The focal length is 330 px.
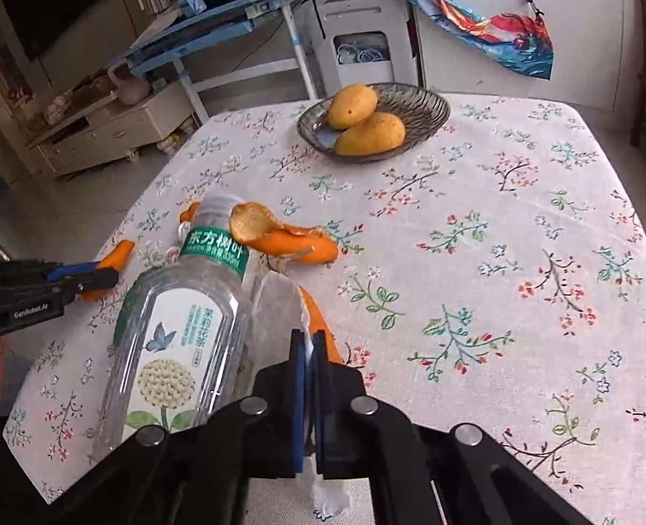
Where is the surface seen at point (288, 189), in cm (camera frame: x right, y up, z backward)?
(-2.9, 6.3, -27.9)

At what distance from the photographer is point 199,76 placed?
1371 millimetres

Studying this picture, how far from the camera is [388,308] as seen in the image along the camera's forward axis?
0.18m

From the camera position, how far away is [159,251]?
0.27 m

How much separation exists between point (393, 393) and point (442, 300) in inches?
2.35

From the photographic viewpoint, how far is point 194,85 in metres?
1.30

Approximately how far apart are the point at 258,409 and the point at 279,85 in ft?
5.15

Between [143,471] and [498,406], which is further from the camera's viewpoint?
[498,406]

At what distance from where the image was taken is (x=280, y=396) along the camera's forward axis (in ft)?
0.27

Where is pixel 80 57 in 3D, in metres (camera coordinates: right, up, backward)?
(-1.551, 1.333, -1.385)

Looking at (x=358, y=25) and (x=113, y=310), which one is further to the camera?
(x=358, y=25)

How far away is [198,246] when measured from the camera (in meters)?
0.16

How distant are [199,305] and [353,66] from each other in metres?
1.18

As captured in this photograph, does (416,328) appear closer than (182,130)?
Yes

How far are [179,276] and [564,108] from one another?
0.40m

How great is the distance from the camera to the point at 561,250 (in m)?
0.17

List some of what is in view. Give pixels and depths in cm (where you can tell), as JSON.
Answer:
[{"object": "table", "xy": [497, 233], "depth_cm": 19.7}, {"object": "white tissue", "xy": [280, 314]}, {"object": "clear plastic bottle", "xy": [180, 346]}, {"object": "fruit bowl", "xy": [422, 115], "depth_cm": 30.4}]

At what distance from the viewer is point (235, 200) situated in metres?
0.19
